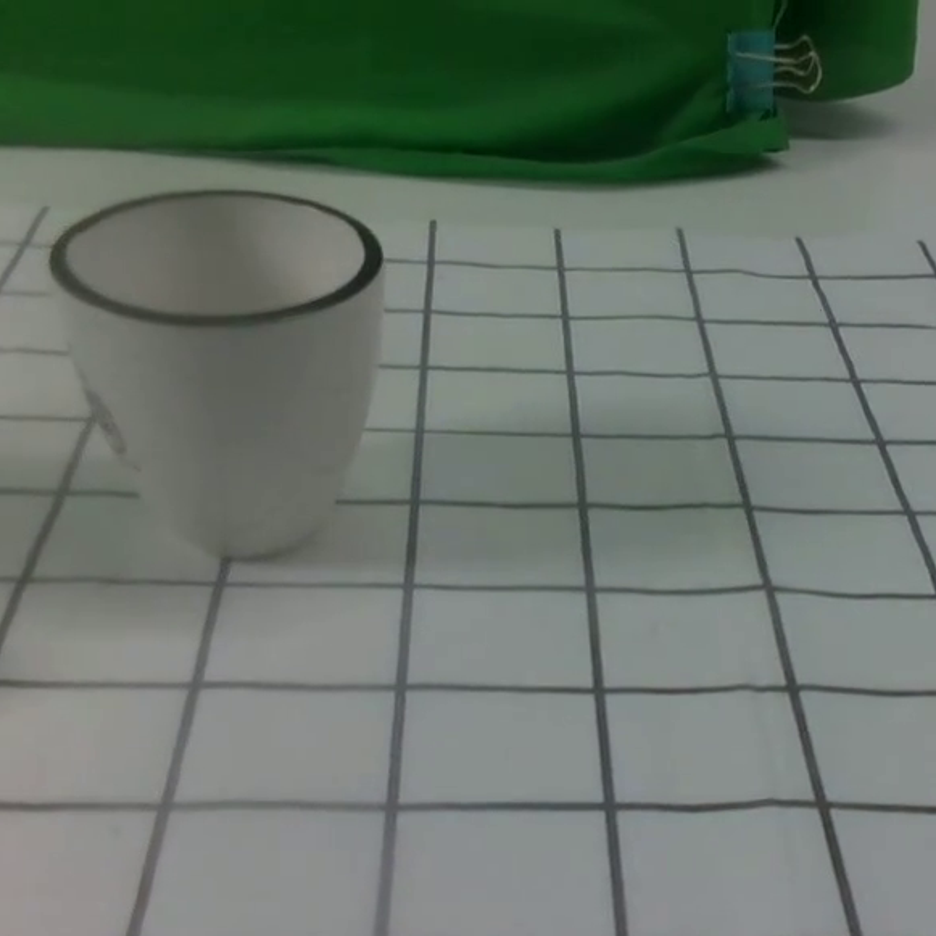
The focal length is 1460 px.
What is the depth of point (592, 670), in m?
0.36
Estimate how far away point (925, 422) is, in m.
0.47
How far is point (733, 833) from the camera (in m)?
0.32
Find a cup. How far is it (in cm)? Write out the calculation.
Location: (218, 279)
Opposite edges: (216, 190), (216, 554)
Apparent size = 554 - 190 = 364 px
True size ≈ 9.4 cm
Distance = focal length · true size / apparent size = 1460 · 9.4 / 364 = 37.7 cm
